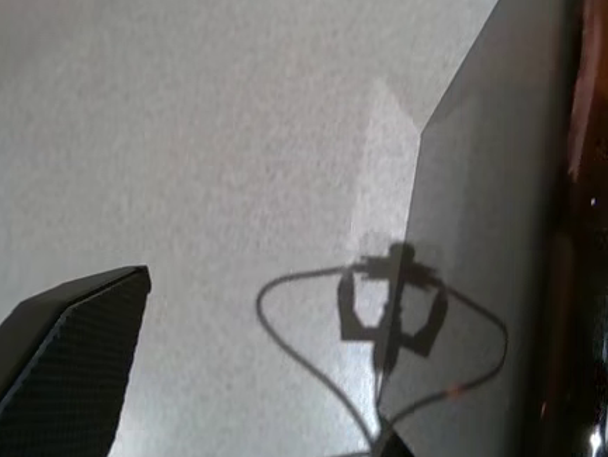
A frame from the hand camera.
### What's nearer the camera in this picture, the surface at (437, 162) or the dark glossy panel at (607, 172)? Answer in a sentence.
The nearer one is the dark glossy panel at (607, 172).

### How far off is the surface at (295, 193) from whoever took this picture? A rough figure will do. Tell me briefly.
Close to 58 centimeters.

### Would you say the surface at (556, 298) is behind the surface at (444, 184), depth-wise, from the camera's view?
No

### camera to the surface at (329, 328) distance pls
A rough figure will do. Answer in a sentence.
Its depth is about 55 centimeters.

